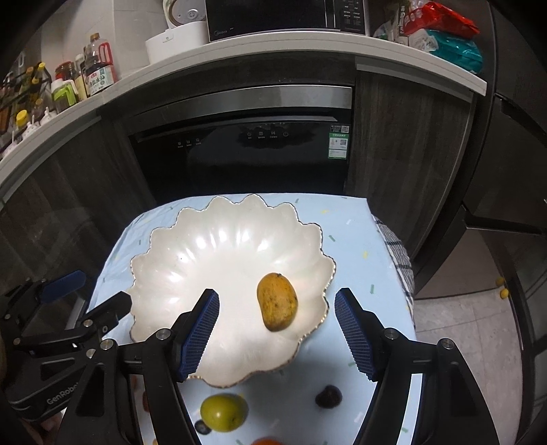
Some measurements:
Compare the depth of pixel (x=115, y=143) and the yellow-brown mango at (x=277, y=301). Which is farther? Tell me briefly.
The more distant is pixel (x=115, y=143).
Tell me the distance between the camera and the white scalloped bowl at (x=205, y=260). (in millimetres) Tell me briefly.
Depth: 331 millimetres.
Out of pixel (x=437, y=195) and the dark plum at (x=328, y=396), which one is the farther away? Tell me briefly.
Pixel (x=437, y=195), it's more distant.
